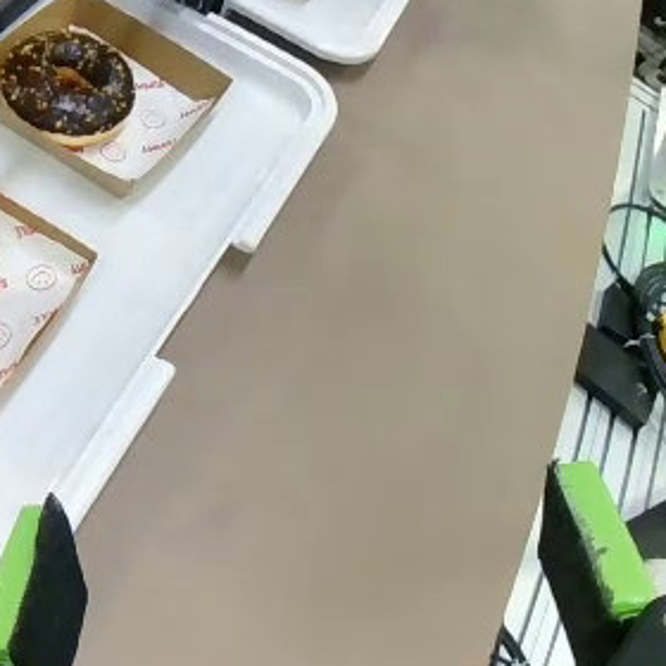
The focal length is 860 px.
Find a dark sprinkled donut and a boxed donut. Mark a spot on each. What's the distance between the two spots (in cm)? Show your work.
Dark sprinkled donut: pixel (67, 82), depth ≈ 56.2 cm
Boxed donut: pixel (177, 91), depth ≈ 61.4 cm
Difference across the image ≈ 7.0 cm
Depth difference = 61.4 - 56.2 = 5.2 cm
Total distance = √(difference across the image² + depth difference²) = √(7.0² + 5.2²) = 8.7 cm
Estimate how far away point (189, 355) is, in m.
0.513
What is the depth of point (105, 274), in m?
0.517
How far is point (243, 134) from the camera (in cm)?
61.1
